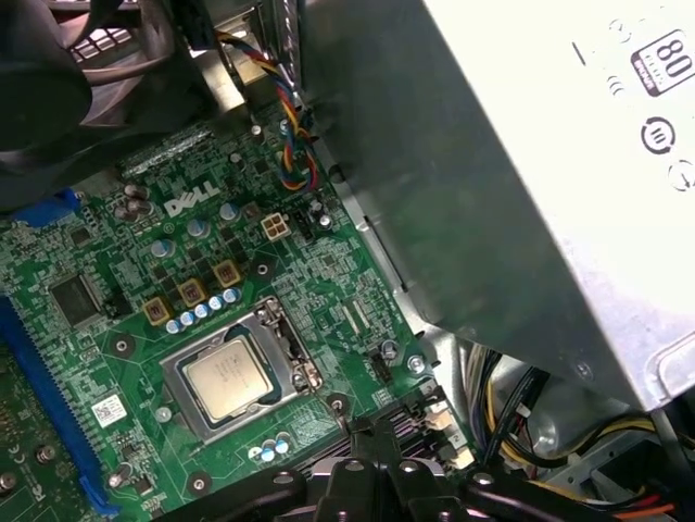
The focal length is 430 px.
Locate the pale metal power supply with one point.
(521, 163)

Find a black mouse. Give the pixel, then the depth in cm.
not in the image

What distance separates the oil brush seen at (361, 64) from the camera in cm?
not in view

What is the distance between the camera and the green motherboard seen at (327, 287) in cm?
21.1 centimetres

